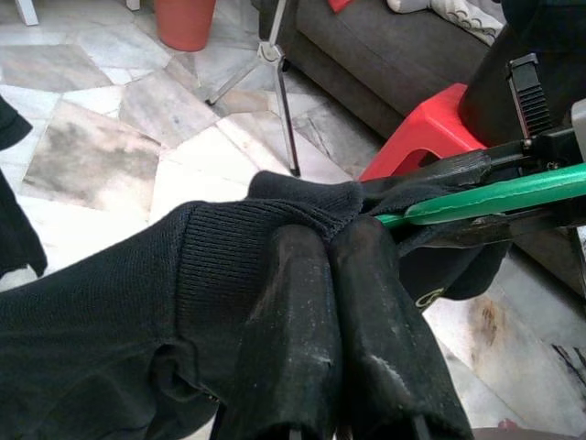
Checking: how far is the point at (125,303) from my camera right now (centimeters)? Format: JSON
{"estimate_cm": 11.5}

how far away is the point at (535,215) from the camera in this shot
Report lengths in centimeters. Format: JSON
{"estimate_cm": 12.1}

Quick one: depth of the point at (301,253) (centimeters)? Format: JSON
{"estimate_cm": 7.7}

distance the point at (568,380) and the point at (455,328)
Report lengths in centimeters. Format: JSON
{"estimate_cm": 37.8}

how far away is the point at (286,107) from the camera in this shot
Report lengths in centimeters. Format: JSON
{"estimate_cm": 109.1}

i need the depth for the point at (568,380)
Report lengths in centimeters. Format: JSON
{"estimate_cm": 107.4}

